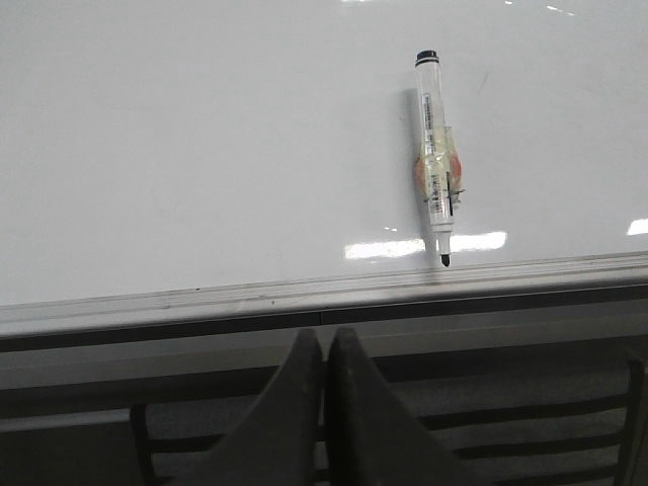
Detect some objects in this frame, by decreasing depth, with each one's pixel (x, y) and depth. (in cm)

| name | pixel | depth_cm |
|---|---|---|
| crumpled plastic wrapper | [449, 149] | 31.8 |
| white marker pen | [434, 155] | 30.8 |

